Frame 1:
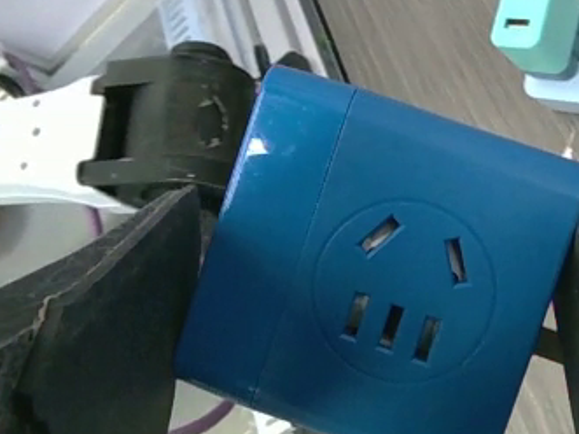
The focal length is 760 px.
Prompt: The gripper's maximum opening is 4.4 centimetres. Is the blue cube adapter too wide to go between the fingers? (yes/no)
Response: yes

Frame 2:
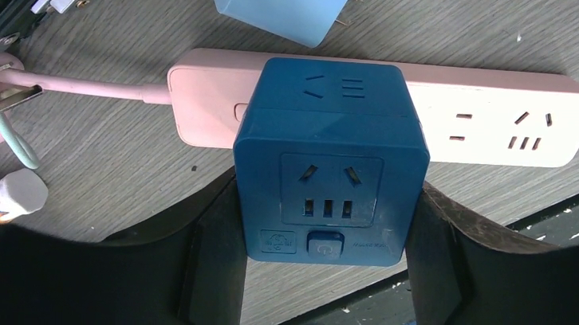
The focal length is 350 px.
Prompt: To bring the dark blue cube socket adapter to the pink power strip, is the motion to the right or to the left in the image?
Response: right

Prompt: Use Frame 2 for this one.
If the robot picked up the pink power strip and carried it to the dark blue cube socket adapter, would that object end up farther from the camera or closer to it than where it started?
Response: closer

